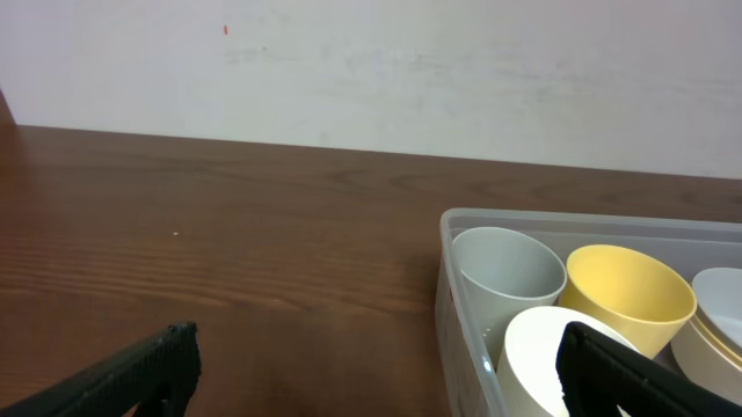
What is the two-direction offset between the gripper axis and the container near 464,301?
right by 5.1 cm, down by 6.5 cm
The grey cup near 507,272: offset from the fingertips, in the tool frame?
right by 10.5 cm, down by 10.1 cm, forward by 17.2 cm
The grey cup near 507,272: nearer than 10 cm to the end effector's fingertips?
no
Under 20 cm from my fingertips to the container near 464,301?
yes
